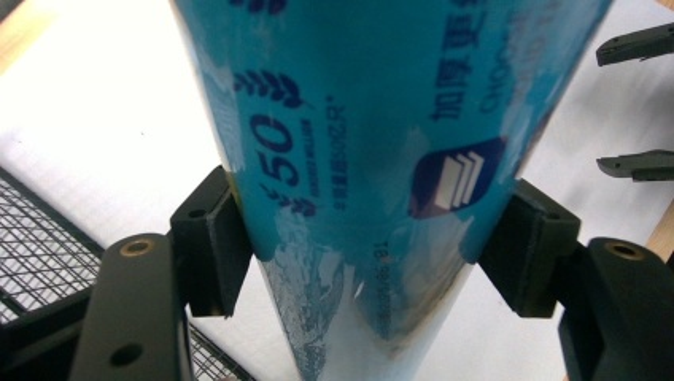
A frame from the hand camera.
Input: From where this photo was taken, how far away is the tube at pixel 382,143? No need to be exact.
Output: About 5 cm.
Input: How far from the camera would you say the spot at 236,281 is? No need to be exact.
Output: About 9 cm.
